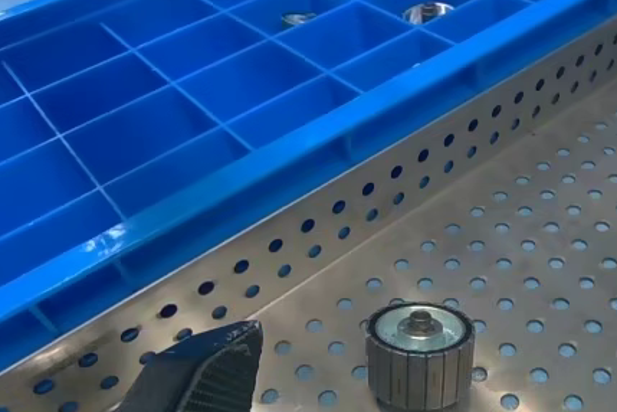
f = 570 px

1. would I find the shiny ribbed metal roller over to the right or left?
right
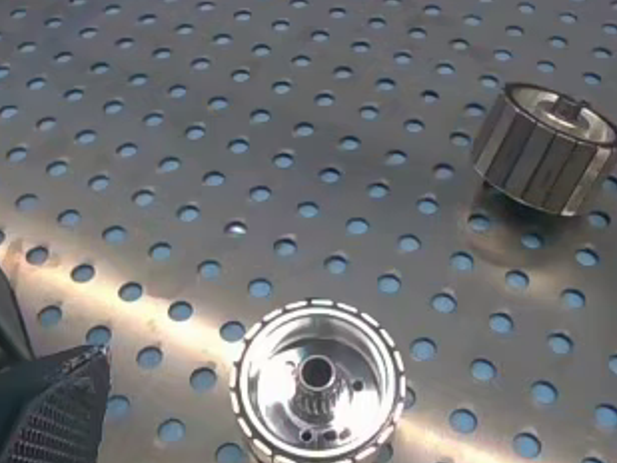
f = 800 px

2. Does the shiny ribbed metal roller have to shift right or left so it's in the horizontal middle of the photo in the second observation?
left
